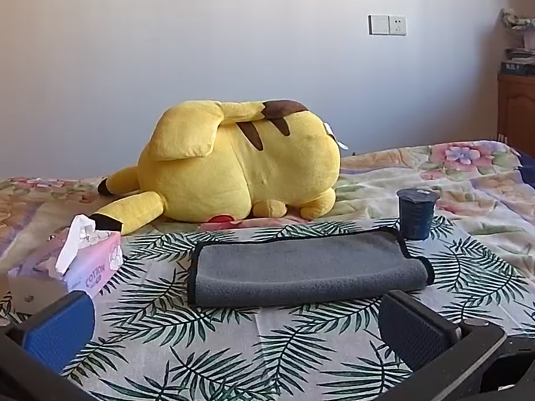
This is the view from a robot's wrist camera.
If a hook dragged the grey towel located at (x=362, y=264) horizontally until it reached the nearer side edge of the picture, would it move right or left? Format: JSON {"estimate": "right"}
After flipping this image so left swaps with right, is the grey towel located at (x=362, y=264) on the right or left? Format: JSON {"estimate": "left"}
